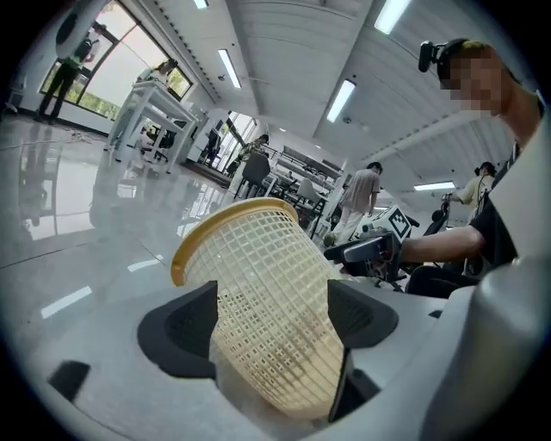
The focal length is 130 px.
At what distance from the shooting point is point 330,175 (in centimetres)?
385.9

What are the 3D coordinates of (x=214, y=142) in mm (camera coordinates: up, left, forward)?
(3075, 2418, 4570)

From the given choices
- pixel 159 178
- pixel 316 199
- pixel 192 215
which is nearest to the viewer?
pixel 192 215

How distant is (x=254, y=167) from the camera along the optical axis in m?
1.936

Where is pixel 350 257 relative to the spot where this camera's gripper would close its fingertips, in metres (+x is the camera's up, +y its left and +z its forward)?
(-0.019, -0.131, 0.101)

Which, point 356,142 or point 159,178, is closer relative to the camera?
point 159,178

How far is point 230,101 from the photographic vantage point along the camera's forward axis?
11.661 feet

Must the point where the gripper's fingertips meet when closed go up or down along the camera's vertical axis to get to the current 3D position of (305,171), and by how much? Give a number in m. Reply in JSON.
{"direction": "up", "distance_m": 1.366}

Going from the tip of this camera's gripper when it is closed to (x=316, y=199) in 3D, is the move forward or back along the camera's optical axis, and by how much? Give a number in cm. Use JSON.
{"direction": "forward", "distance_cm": 169.5}

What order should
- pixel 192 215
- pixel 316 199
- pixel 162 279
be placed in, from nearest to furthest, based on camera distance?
pixel 162 279, pixel 192 215, pixel 316 199

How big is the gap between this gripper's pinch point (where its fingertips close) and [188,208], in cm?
83.7

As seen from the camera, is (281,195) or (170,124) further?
(281,195)

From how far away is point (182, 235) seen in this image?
1.465 feet

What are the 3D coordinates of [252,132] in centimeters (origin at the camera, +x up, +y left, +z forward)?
(405.7, 102.5, 543.0)

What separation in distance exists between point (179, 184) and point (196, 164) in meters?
3.687

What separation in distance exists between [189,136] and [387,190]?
7.179 meters

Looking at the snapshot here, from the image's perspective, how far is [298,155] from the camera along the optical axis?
369.9 centimetres

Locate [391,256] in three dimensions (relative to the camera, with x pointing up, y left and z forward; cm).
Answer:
(-7.6, -23.2, 20.1)

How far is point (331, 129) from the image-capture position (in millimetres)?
3158

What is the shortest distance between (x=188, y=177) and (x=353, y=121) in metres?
3.812

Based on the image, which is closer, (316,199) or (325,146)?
(316,199)

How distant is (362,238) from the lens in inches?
11.07

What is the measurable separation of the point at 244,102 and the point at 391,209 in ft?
17.027

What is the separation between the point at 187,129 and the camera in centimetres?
128.2

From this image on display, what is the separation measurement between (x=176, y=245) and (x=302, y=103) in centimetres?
398.1

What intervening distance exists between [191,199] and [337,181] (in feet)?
13.175

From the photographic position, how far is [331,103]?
2.189m
